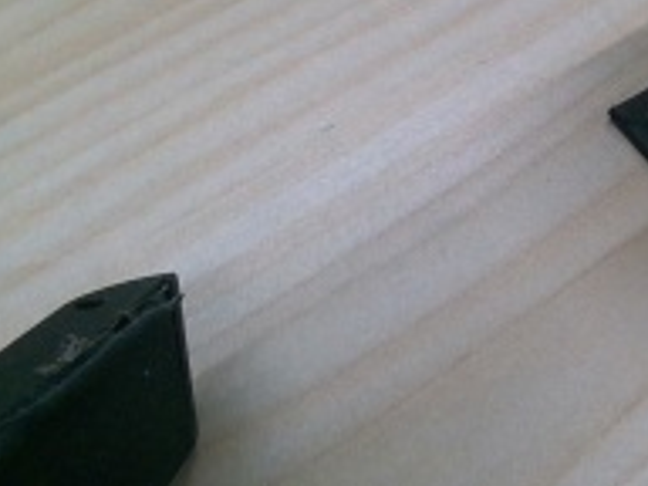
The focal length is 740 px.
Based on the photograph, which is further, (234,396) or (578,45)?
(578,45)

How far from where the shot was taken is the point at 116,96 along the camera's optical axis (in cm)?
12.8

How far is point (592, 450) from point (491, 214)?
0.129 ft

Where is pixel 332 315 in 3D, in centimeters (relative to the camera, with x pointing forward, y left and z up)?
(10.8, -0.2, -1.1)

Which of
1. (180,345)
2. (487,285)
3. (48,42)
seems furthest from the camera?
(48,42)

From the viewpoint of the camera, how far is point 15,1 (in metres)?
0.14

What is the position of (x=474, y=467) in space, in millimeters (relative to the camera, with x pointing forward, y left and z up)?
(97, -20, -31)

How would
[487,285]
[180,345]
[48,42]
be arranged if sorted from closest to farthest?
[180,345], [487,285], [48,42]

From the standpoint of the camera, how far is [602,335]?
4.06 inches

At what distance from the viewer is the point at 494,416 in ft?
0.33

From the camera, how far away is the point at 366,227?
114 mm

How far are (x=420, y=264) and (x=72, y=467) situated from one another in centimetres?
5.7

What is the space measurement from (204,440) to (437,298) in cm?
3.7

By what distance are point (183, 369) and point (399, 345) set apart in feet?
0.10

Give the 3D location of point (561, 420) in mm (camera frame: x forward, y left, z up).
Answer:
(98, -33, -25)

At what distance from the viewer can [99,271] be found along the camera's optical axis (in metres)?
0.11

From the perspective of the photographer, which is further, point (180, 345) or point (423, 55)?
point (423, 55)

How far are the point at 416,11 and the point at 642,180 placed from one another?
1.98 inches

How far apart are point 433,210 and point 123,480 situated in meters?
0.06

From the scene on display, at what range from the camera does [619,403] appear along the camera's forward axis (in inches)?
3.88

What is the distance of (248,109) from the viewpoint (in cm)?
12.5

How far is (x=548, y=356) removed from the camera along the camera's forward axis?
10.3 cm
